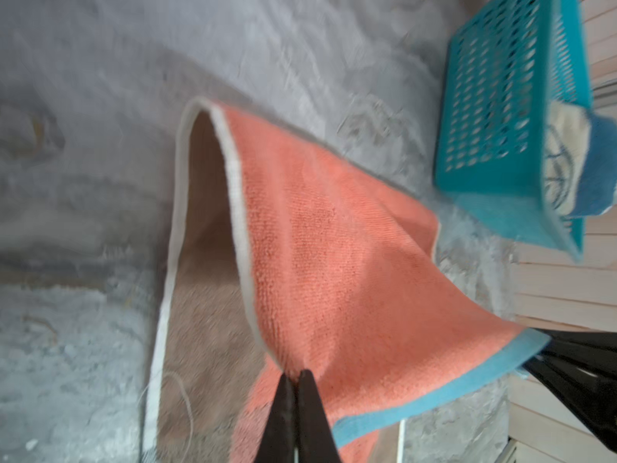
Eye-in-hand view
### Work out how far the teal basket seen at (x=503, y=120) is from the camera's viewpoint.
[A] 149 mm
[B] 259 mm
B

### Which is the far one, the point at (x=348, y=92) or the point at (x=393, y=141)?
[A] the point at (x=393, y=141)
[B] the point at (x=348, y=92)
A

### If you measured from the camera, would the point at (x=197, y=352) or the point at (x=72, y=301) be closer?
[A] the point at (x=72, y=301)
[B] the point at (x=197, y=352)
A

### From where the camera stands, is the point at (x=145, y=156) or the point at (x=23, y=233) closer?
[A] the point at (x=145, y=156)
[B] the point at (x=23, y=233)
B

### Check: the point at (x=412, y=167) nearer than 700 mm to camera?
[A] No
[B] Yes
B

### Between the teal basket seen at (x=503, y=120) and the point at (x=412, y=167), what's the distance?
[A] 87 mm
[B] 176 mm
A

